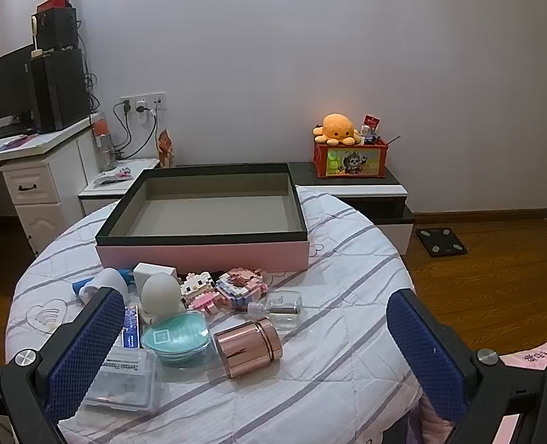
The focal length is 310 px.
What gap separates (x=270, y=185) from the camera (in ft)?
1.921

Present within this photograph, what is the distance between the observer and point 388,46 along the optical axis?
129.2 centimetres

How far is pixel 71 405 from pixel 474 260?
1.844 meters

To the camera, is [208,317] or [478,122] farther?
[478,122]

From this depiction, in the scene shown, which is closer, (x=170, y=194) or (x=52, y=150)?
(x=170, y=194)

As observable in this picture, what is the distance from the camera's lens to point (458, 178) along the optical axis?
1.665 metres

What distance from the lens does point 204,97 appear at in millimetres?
1403

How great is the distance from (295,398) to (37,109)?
1.479 m

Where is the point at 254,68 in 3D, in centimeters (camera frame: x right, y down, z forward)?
(-8.1, -71.6, 134.3)

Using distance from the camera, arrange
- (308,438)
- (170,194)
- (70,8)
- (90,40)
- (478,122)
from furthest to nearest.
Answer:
1. (478,122)
2. (90,40)
3. (70,8)
4. (170,194)
5. (308,438)

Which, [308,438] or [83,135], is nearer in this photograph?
[308,438]

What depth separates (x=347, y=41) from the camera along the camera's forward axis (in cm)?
128.5

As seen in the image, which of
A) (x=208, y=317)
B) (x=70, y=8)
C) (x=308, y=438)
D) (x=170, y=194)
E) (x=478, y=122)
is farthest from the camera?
(x=478, y=122)

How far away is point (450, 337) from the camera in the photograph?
0.078 m

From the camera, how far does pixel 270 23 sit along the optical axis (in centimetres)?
123.5

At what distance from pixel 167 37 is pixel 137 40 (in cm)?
16.0

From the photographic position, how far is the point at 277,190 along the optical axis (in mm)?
588

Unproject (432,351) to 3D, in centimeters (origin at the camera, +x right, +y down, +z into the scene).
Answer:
(4.7, 3.8, 7.8)

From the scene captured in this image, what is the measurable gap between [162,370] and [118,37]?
5.083 ft

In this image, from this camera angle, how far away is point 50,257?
1.334ft

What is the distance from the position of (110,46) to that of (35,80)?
1.413ft

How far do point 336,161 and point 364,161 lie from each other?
13.0 cm

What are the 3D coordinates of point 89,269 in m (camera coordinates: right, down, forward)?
(-0.262, 0.072, 0.393)
